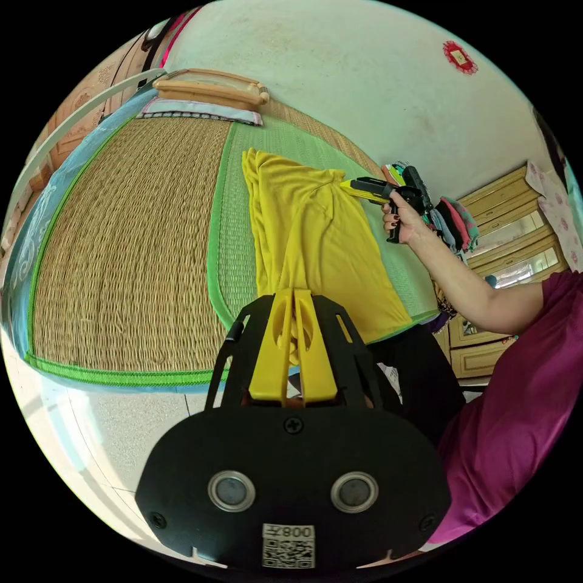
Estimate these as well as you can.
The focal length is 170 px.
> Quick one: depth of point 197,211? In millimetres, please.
~243 millimetres
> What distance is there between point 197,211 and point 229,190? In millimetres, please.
~85 millimetres
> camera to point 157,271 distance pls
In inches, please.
~7.5 inches
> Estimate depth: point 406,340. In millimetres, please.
~550 millimetres
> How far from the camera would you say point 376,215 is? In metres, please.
~0.576 metres
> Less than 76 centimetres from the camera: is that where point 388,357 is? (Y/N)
Y
